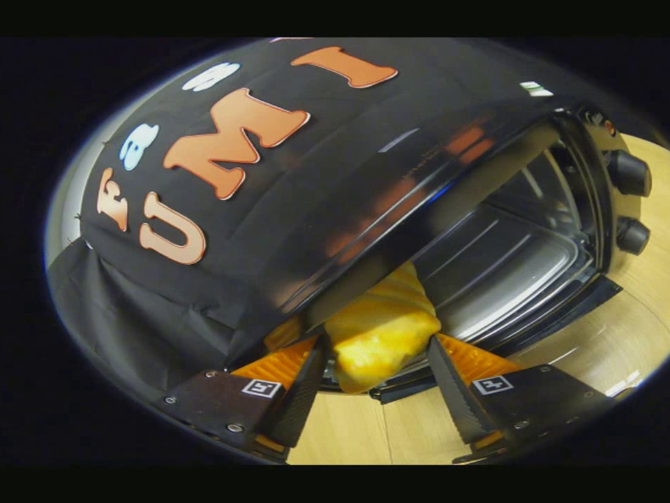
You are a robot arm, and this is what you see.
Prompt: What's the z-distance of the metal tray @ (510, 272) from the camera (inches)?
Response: 6.0 in

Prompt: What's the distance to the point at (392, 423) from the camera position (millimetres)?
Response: 200 mm

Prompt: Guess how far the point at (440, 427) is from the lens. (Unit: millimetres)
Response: 148 mm

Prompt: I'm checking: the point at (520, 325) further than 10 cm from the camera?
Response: yes

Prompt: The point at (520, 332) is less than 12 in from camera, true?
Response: yes

